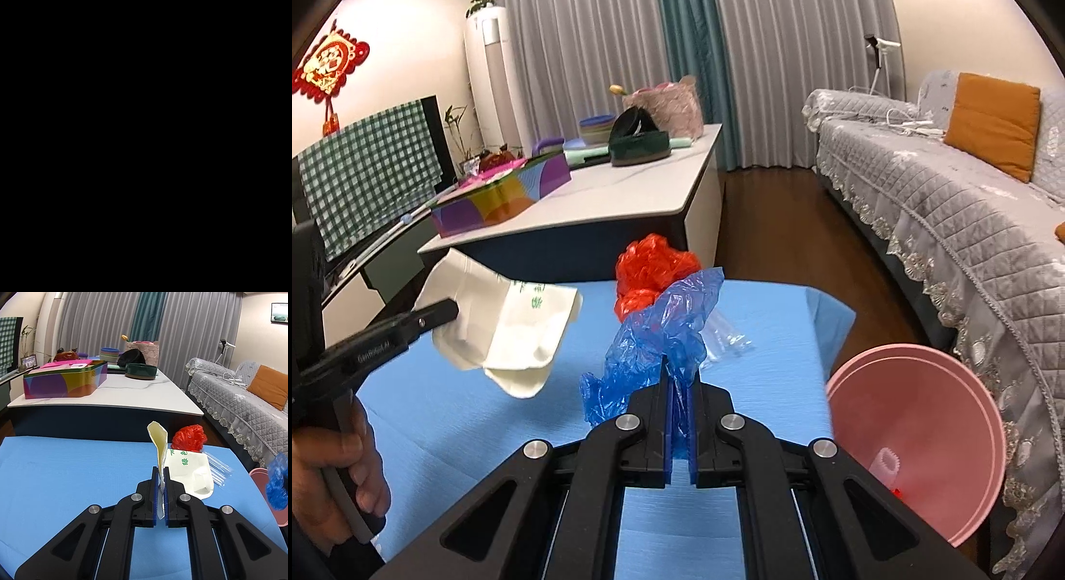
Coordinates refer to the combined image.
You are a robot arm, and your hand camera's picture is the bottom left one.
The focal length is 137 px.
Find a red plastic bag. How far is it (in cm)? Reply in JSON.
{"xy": [189, 437], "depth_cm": 29.6}
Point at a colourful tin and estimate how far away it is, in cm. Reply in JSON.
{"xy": [65, 380], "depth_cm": 25.0}
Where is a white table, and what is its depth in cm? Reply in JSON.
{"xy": [116, 394], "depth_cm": 33.9}
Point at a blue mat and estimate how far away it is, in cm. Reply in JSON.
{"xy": [61, 469], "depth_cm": 22.1}
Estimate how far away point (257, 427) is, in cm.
65.1
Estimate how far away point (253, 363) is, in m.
1.31
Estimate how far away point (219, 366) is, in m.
1.54
